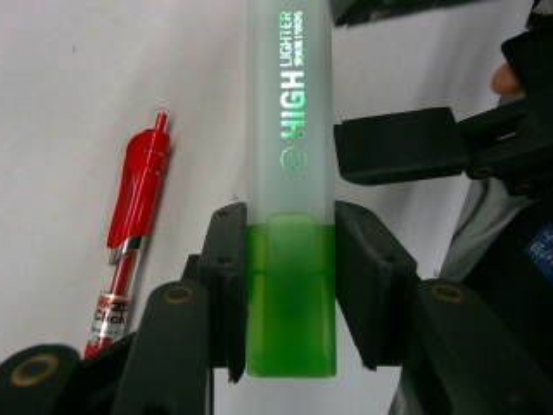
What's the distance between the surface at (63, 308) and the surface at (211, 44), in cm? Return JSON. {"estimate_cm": 13.1}
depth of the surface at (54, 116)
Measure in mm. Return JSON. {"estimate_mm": 151}
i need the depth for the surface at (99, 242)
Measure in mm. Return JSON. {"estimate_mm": 148}
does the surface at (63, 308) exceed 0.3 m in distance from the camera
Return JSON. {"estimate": false}
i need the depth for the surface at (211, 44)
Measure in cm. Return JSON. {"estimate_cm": 17.4}
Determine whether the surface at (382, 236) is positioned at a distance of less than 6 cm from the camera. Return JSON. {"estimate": false}
